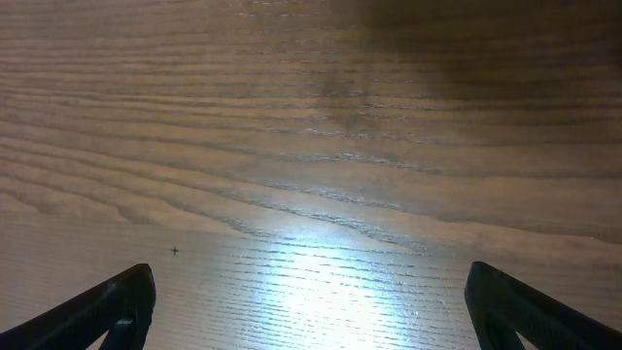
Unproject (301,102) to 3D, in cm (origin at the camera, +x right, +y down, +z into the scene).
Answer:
(-0.4, -4.3, 19.1)

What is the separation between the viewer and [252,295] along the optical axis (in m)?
0.216

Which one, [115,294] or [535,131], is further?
[535,131]

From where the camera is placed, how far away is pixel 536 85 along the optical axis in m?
0.160

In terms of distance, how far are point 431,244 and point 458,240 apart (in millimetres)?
14

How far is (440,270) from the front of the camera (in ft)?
0.600

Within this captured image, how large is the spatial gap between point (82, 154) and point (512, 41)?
0.958ft

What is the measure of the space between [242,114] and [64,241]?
18.8 centimetres

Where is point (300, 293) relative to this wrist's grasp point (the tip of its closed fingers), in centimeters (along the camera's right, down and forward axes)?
(-0.5, 4.4, 11.2)

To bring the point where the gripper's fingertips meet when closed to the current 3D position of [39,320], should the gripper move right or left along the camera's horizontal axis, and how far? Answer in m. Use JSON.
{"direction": "left", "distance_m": 0.053}

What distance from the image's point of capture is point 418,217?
0.182 m

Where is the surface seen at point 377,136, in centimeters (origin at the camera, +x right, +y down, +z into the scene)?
(4.0, -2.1, 18.2)

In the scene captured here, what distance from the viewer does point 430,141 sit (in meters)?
0.176

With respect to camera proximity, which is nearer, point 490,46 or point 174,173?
point 490,46

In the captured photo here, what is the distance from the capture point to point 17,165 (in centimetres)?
25.5

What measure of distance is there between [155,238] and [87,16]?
16.5 centimetres

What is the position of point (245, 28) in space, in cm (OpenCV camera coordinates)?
(-3.9, -8.9, 19.4)

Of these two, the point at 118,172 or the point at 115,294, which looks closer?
the point at 115,294

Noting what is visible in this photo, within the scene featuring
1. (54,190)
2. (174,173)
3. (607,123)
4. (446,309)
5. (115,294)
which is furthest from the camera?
(54,190)

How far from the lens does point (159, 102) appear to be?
0.215 meters

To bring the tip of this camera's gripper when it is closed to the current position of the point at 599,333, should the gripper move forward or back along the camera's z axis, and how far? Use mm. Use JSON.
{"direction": "back", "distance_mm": 35}

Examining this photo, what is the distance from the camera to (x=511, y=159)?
0.547 feet

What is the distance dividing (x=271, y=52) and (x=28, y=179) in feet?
0.749

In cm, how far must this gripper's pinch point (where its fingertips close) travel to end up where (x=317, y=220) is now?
10.3

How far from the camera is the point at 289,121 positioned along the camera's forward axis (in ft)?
0.637

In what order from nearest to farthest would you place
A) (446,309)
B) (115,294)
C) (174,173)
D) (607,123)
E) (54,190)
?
(115,294)
(607,123)
(446,309)
(174,173)
(54,190)

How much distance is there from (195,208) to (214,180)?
2.5 cm
